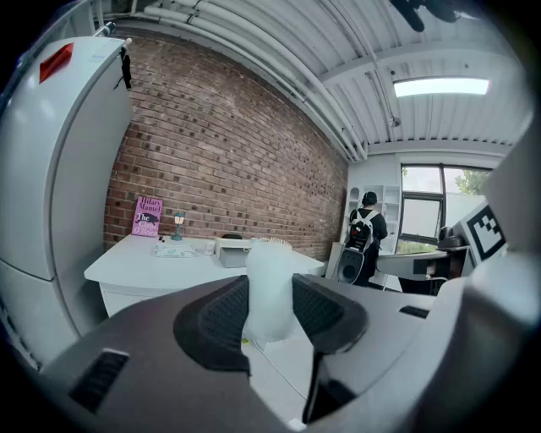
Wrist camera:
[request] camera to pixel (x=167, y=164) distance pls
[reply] 70.3 centimeters.
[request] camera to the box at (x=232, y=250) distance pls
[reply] 66.7 centimeters.
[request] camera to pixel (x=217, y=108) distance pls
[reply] 84.6 centimeters.
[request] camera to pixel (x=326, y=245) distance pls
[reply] 220.8 centimeters.
